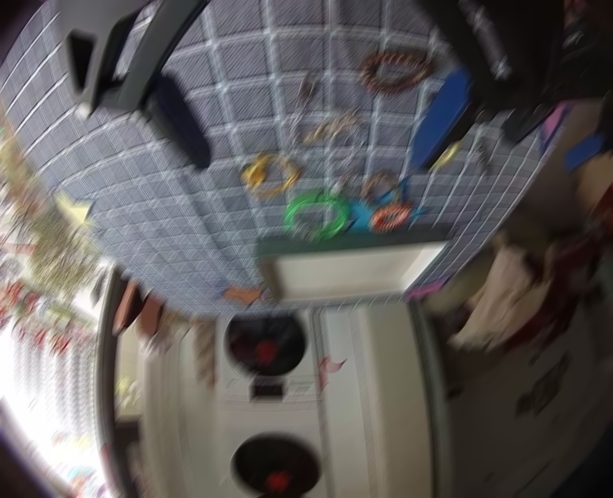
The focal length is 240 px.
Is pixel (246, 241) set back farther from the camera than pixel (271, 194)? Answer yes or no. Yes.
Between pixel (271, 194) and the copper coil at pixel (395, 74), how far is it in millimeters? Around 175 mm, point to point.
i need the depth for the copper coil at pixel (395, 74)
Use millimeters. Roughly 152 mm.
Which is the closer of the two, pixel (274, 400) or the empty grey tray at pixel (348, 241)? The empty grey tray at pixel (348, 241).
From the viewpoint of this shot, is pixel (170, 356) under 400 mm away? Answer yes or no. No.
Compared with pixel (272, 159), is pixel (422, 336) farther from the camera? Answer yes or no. Yes.
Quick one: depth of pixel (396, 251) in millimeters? That's 386 mm.
